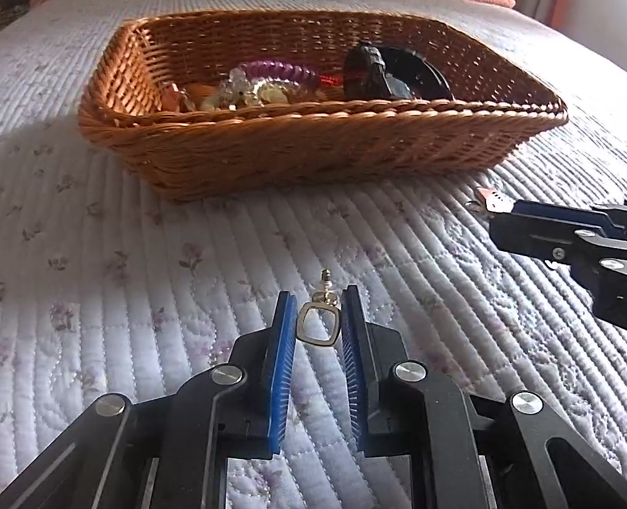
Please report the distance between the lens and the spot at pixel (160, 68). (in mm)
251 mm
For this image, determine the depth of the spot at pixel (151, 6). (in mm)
527 mm
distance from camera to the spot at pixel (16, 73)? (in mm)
304 mm
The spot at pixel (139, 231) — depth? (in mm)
173 mm
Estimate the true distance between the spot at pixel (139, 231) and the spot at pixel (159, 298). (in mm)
43 mm
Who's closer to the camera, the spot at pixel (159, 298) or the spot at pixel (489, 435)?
The spot at pixel (489, 435)
